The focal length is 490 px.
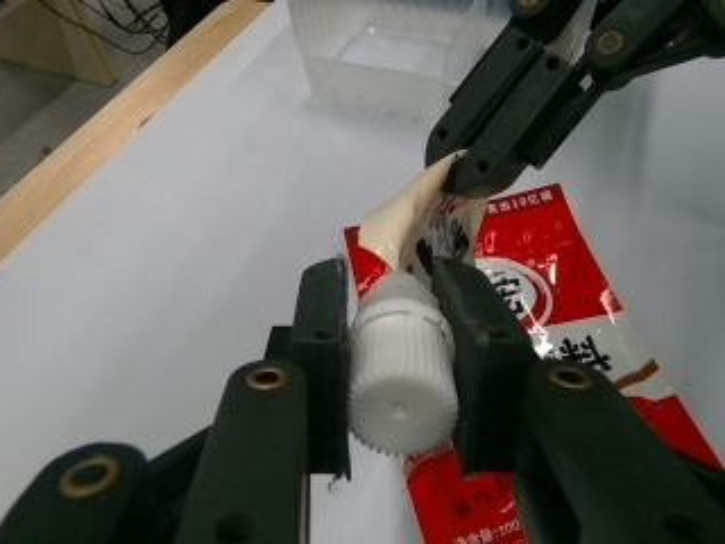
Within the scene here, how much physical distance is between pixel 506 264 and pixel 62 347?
303 millimetres

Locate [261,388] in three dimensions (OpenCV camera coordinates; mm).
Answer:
(-14, 17, 69)

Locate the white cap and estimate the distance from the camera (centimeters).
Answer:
[404,363], 8.1 centimeters

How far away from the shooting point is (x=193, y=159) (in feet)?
1.38

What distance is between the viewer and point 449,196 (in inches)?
5.24

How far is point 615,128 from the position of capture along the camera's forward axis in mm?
409

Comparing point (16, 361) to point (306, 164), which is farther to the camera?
point (306, 164)

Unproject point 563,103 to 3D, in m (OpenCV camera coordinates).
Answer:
(0.050, -0.042, 0.124)

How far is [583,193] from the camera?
369mm

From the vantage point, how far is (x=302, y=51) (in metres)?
0.42

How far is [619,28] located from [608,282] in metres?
0.24

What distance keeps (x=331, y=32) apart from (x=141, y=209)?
25.5 centimetres

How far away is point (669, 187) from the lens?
0.37m

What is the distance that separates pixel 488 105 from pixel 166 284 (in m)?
0.28

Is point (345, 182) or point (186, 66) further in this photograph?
point (186, 66)

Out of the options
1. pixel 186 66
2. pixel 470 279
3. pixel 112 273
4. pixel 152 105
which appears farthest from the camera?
pixel 186 66

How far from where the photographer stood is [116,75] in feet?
5.13

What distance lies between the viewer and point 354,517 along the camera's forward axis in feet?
0.83
